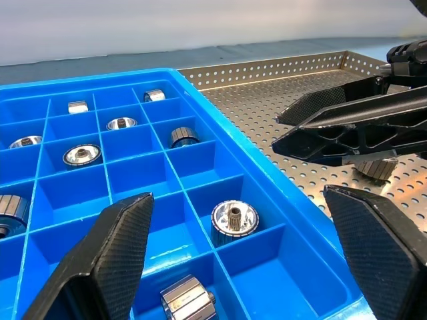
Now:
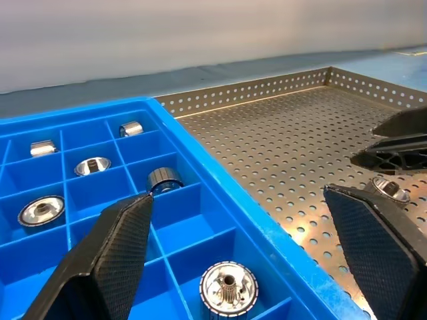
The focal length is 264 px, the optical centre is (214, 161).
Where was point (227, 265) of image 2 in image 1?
[235, 202]
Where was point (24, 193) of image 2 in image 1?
[65, 140]
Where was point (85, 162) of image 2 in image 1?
[115, 120]
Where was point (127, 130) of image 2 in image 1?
[151, 96]
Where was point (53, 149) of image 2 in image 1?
[86, 108]
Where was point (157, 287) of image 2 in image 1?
[176, 216]
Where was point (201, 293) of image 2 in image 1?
[212, 219]
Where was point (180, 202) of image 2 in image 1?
[197, 155]
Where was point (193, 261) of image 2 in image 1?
[206, 198]
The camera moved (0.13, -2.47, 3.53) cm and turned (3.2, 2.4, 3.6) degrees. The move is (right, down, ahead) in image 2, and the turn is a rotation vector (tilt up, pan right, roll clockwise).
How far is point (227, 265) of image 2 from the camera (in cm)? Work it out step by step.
In image 1: (235, 202)
Lens distortion: small
Corrected for the turn = (235, 202) rotated by (-3.2, -2.4, -3.6) degrees = (227, 216)
Parallax in y = 216 - 265 = -49 px
Pixels from centre = 216 - 161 = 55 px
Depth = (focal length · move down - pixels from centre · move ahead) / parallax = (264 · (-2.47) - 55 · 3.53) / (-49) = (-652.08 - 194.15) / (-49) = -846.23 / (-49) = 17.3 cm
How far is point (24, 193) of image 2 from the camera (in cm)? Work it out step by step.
In image 1: (65, 140)
Lens distortion: small
Corrected for the turn = (65, 140) rotated by (-3.2, -2.4, -3.6) degrees = (50, 164)
Parallax in y = 164 - 193 = -29 px
Pixels from centre = 164 - 161 = 3 px
Depth = (focal length · move down - pixels from centre · move ahead) / parallax = (264 · (-2.47) - 3 · 3.53) / (-29) = (-652.08 - 10.59) / (-29) = -662.67 / (-29) = 22.9 cm
